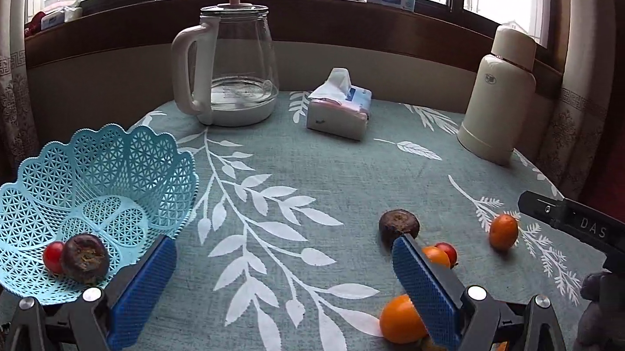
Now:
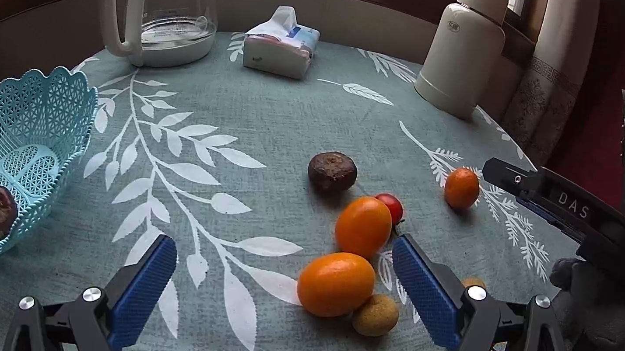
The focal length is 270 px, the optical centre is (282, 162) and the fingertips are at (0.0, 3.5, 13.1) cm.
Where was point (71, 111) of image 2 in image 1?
[157, 168]
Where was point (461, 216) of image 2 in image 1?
[504, 256]
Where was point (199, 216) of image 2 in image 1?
[292, 268]
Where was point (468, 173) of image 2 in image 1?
[508, 218]
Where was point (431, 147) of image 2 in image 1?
[476, 196]
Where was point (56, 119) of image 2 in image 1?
[140, 174]
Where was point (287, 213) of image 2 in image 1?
[365, 263]
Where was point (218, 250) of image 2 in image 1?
[312, 296]
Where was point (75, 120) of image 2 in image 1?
[164, 178]
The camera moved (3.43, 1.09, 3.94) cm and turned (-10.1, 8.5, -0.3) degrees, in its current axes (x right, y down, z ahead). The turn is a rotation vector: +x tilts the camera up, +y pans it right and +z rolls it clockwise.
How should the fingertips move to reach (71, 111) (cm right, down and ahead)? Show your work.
Match in image 1: (157, 168)
Lens distortion: too large to triangulate
Estimated depth: about 19.3 cm
Right of the camera: about -19.9 cm
Down from the camera: about -4.8 cm
Offset = (right, down, depth) - fingertips = (-19.9, -4.8, 19.3) - (0.0, 3.5, 13.1) = (-19.9, -8.3, 6.2) cm
Between the fingers? no
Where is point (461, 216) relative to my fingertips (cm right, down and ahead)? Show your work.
Match in image 1: (504, 256)
Lens distortion: too large to triangulate
Estimated depth: about 21.6 cm
Right of the camera: about 17.4 cm
Down from the camera: about 5.2 cm
Offset = (right, down, depth) - fingertips = (17.4, 5.2, 21.6) - (0.0, 3.5, 13.1) = (17.4, 1.7, 8.5) cm
Between the fingers? no
